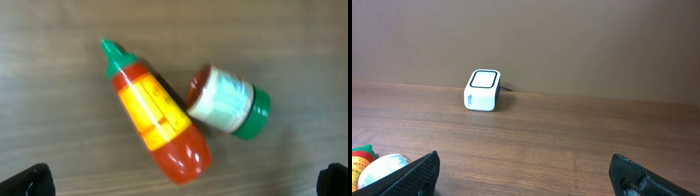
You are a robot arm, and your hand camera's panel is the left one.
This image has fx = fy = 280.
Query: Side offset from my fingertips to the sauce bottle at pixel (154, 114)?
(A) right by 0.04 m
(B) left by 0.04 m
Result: B
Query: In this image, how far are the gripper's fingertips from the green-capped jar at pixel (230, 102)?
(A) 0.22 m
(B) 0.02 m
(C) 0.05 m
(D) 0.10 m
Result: A
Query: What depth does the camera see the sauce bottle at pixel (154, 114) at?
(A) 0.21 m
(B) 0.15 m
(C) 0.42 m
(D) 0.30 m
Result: D
